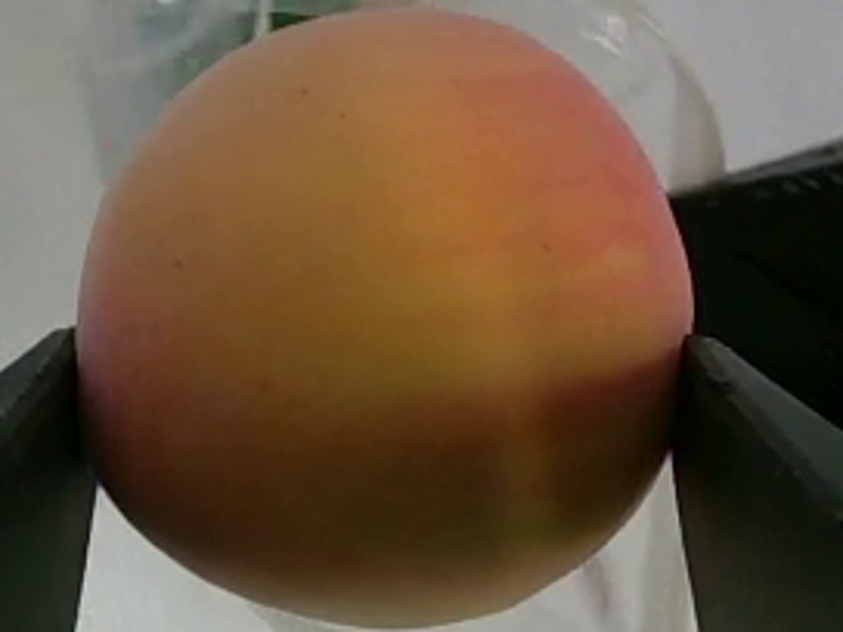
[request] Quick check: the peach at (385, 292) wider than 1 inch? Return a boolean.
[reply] true
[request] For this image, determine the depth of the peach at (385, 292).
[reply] 5 inches or so.
